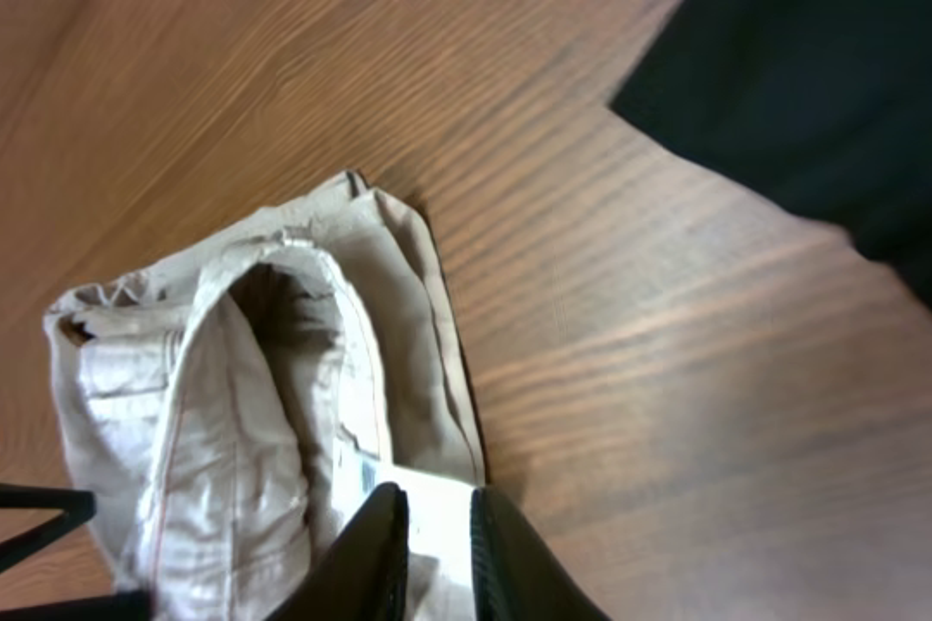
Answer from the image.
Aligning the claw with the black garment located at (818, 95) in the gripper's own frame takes 13.5 cm to the right and 5.8 cm up.
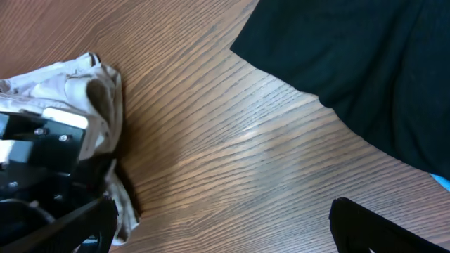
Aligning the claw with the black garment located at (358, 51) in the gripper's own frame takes 11.8 cm to the right and 4.8 cm up.
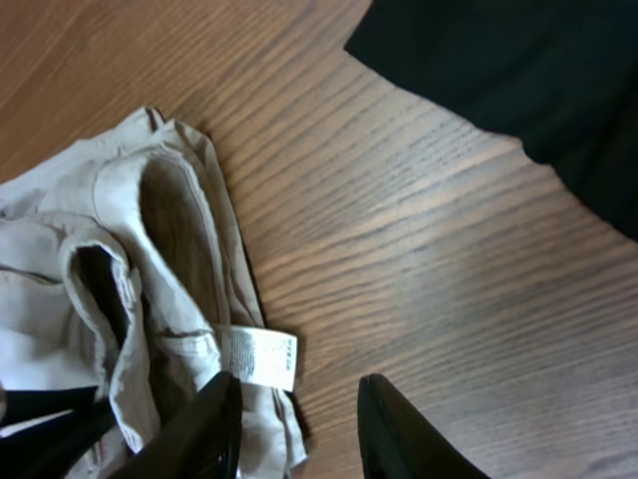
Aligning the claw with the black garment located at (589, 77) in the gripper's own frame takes 12.7 cm to the right and 5.7 cm up.
